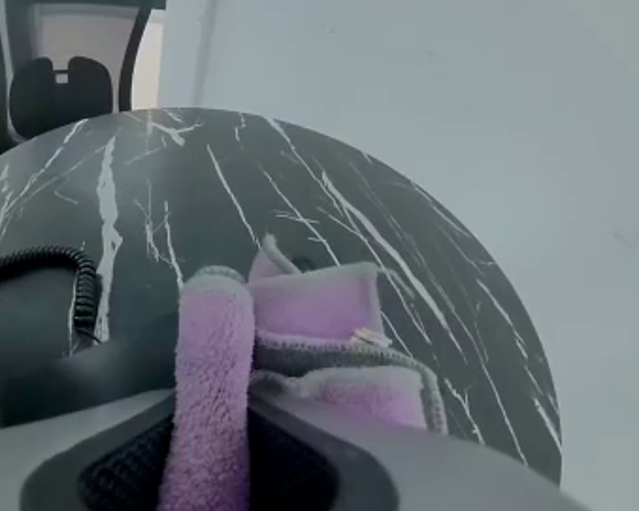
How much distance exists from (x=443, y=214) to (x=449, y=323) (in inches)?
10.10

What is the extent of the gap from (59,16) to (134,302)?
2.996 ft

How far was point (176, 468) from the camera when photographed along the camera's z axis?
0.235ft

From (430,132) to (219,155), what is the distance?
0.599 meters

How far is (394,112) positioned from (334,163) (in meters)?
0.348

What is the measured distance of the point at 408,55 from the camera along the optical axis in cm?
62.8

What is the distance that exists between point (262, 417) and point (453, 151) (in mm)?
851

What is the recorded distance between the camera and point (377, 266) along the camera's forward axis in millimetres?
338

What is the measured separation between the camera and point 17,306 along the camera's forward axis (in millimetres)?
127

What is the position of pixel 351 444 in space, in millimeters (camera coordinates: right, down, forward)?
(11, 49, 71)

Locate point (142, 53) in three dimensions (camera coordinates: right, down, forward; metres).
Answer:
(-0.453, -0.592, 0.595)

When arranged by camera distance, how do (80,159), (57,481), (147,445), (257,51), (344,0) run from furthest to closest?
(257,51), (344,0), (80,159), (147,445), (57,481)

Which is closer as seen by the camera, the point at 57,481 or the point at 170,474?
the point at 57,481

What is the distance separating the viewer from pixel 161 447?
2.76 inches

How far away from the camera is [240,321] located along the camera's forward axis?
9.3 cm

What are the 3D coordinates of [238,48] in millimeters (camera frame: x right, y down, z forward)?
(-166, -527, 609)

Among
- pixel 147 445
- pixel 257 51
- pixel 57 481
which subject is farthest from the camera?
pixel 257 51

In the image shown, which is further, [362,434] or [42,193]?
[42,193]

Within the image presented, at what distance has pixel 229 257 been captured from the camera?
0.830 ft

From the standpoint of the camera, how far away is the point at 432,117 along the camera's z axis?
0.721 meters

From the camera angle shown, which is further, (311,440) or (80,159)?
(80,159)

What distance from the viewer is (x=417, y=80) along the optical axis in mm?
663

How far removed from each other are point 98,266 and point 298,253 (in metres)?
0.193
